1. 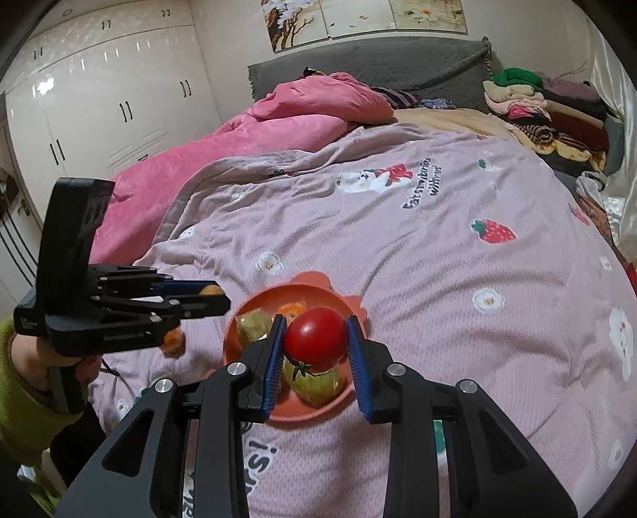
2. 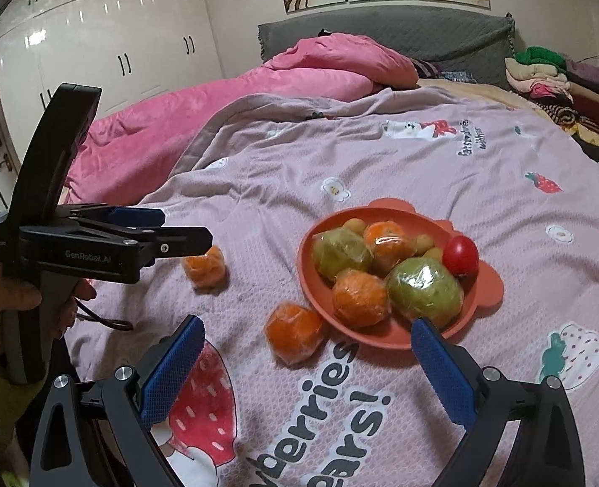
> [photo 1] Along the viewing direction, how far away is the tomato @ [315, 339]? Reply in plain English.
The camera depth at the tomato @ [315, 339] is 10.2cm.
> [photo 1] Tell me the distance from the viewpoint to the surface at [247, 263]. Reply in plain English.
The camera is separated from the surface at [247, 263] by 32.3cm.
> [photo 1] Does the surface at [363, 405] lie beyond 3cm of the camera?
yes
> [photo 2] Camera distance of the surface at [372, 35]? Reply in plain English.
The depth of the surface at [372, 35] is 141.0cm.
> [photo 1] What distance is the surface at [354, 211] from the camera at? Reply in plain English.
The camera depth at the surface at [354, 211] is 37.0cm.
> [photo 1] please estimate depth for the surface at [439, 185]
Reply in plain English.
In camera coordinates, the surface at [439, 185] has a depth of 40.0cm.
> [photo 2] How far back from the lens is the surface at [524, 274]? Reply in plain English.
Judging by eye, the surface at [524, 274] is 14.9cm from the camera.
